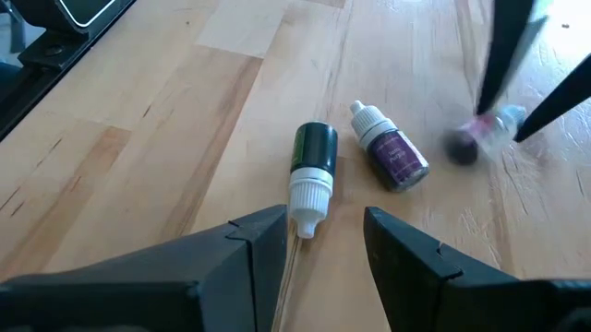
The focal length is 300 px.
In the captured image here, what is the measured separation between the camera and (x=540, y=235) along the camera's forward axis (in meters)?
0.133

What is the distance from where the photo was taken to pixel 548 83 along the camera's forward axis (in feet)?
0.627

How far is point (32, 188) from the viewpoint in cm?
12.2

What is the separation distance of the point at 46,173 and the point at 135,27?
0.105 meters

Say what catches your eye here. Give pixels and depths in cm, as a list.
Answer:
- purple bottle [395, 151]: 13.0 cm
- green bottle [314, 151]: 12.6 cm

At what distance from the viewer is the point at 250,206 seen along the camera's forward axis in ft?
0.417

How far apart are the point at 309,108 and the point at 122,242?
10.5 centimetres

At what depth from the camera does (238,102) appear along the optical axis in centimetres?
15.7

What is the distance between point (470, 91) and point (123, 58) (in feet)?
0.664

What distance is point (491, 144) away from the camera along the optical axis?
0.156 metres

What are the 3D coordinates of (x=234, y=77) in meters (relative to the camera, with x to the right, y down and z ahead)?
(-0.037, -0.050, 0.167)

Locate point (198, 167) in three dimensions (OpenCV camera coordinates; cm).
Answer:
(-4.6, 0.0, 13.5)

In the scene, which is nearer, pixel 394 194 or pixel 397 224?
pixel 397 224

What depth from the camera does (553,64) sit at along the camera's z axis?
7.98 inches

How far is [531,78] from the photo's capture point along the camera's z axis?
0.629 feet

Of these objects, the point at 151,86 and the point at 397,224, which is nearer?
the point at 397,224

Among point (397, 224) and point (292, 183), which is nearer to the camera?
point (397, 224)

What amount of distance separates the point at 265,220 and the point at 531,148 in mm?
154
